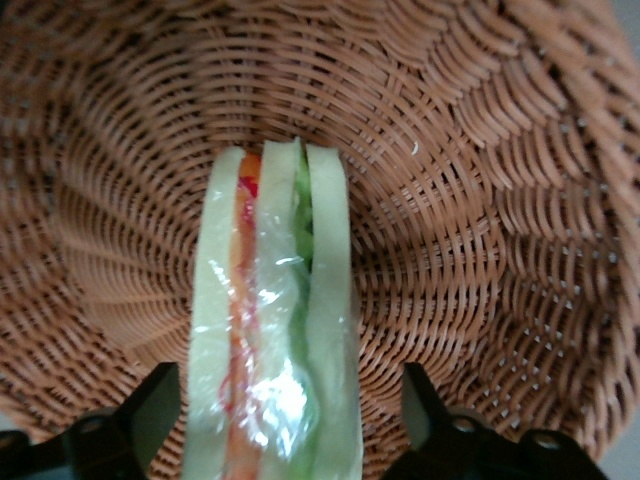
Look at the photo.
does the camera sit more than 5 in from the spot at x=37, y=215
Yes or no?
Yes.
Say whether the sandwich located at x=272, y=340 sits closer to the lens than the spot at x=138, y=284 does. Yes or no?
Yes.
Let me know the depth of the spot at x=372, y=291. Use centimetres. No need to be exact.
The camera sees the spot at x=372, y=291 at a depth of 18 cm.
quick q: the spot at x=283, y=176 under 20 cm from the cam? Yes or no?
Yes.
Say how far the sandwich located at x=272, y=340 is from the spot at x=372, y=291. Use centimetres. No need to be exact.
A string stretched from the sandwich located at x=272, y=340 to the spot at x=372, y=291 would measure 7 cm.
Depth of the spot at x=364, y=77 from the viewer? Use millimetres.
The spot at x=364, y=77 appears at a camera distance of 141 mm.
